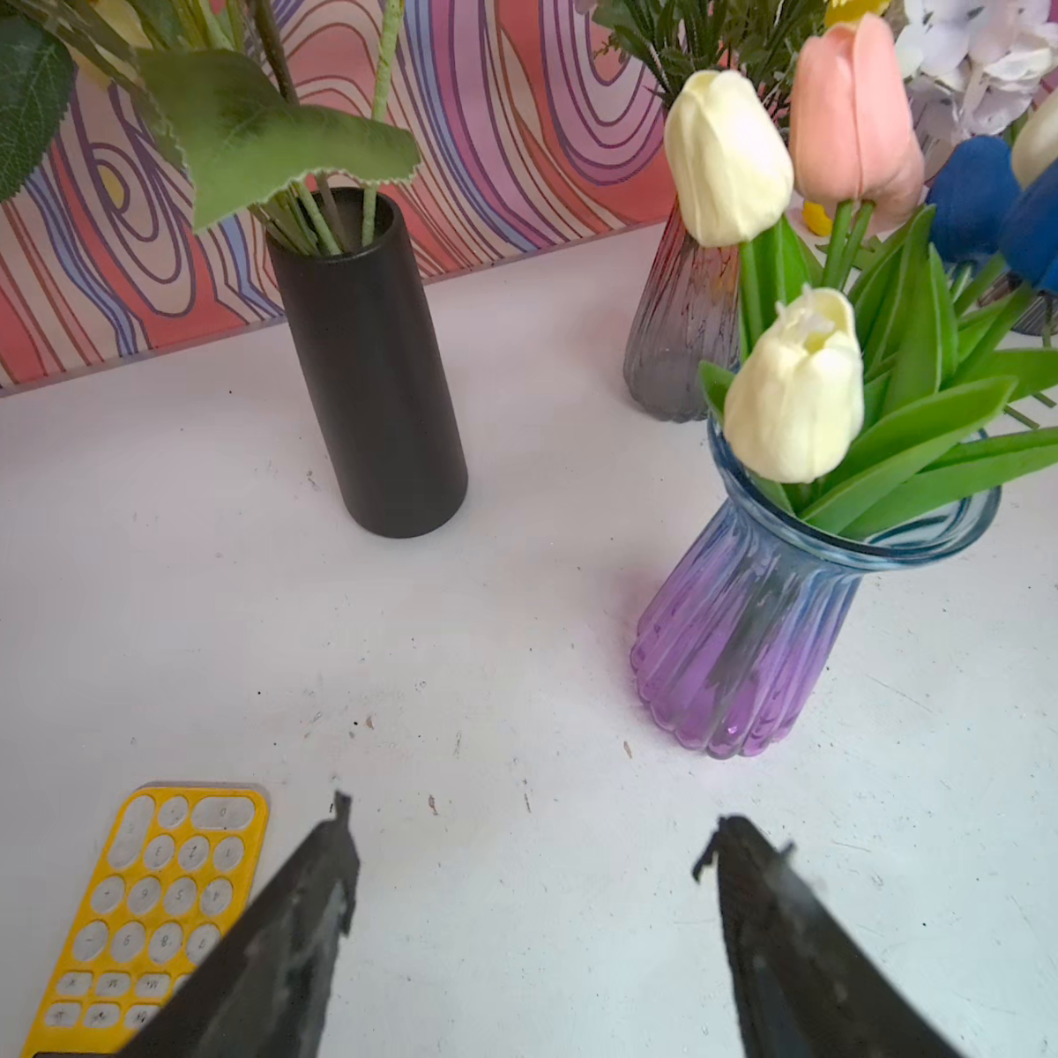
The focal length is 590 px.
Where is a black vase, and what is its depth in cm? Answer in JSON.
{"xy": [358, 310], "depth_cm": 30.9}
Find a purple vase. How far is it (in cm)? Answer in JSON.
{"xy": [740, 626], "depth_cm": 27.0}
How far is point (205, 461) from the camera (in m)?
0.494
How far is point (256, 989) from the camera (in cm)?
6.8
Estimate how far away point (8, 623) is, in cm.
41.6
